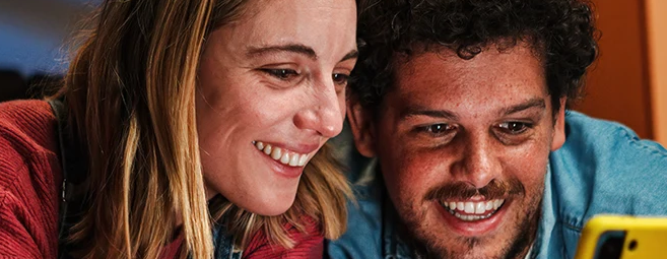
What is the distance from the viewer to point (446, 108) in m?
1.28

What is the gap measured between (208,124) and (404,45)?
30 cm

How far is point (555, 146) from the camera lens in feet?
4.74

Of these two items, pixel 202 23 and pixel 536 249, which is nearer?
pixel 202 23

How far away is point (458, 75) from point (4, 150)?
0.51 meters

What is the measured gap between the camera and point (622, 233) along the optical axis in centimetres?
74

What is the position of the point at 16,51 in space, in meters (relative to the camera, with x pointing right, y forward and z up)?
(-1.03, 3.72, 0.25)

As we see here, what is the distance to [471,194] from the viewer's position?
128cm

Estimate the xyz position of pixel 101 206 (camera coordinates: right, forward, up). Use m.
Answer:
(-0.22, 1.10, -0.07)

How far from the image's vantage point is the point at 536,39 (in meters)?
1.36

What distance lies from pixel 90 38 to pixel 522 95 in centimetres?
48

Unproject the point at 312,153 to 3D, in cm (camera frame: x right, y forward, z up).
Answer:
(-2, 117, -2)

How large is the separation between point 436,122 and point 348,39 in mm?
181

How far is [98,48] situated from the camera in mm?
1172

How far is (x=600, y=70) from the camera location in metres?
3.02

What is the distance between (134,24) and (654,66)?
1.97 meters

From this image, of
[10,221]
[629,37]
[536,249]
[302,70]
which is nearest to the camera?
[10,221]

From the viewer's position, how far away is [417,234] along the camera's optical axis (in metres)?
1.33

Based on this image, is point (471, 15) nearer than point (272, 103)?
No

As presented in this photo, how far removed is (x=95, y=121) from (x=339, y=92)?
0.25m

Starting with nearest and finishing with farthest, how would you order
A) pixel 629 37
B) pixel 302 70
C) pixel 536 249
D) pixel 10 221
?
pixel 10 221 < pixel 302 70 < pixel 536 249 < pixel 629 37

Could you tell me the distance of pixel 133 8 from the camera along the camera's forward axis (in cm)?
117
